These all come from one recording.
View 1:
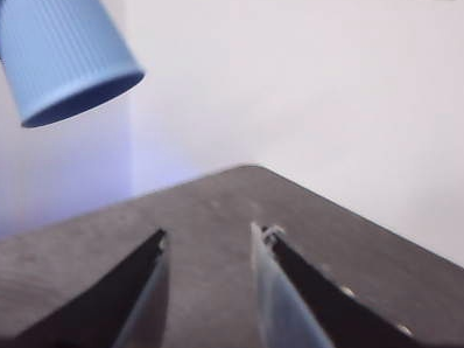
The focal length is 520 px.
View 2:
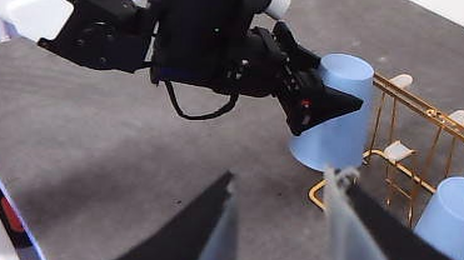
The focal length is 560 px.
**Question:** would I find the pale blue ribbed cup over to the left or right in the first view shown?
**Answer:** left

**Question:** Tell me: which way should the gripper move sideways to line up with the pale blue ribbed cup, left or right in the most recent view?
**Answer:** right

